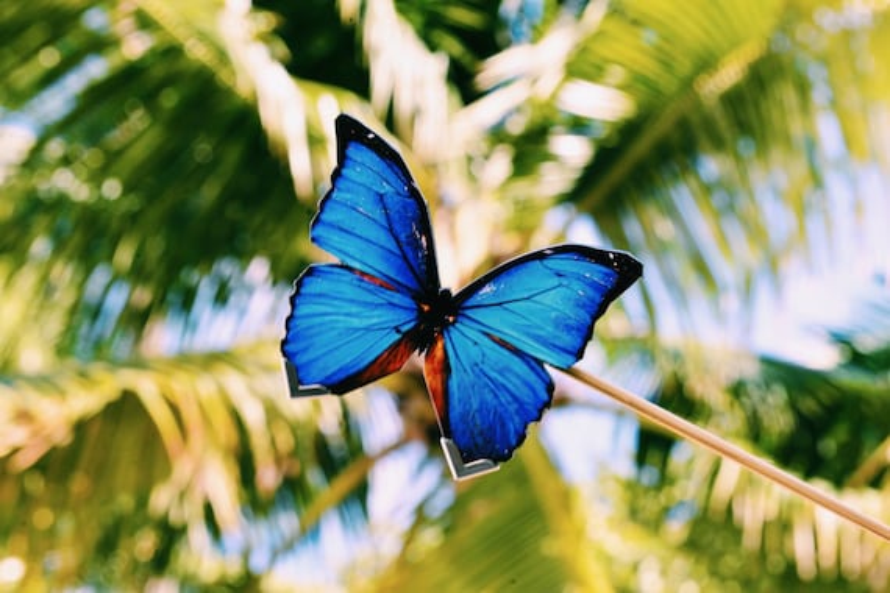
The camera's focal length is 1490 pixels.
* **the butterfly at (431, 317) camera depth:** 46.7cm.
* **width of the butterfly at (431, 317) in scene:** 8.9cm.
